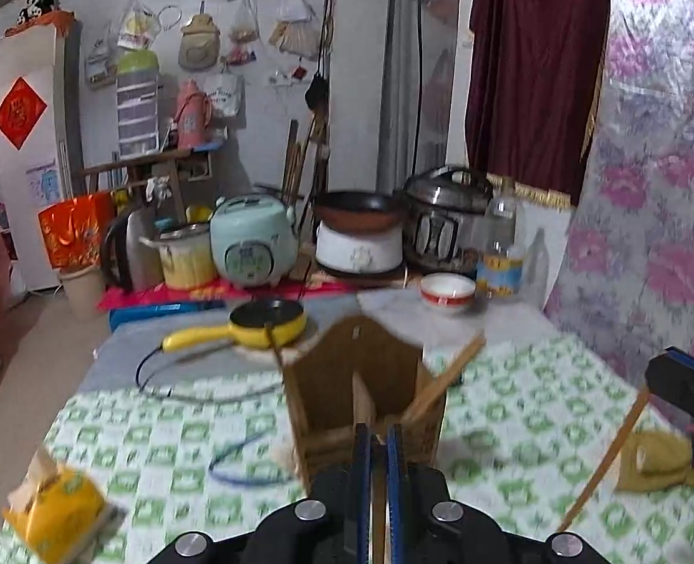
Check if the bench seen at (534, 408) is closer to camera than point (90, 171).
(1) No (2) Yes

(2) Yes

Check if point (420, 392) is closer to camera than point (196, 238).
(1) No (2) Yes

(2) Yes

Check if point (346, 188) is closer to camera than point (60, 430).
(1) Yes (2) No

(2) No

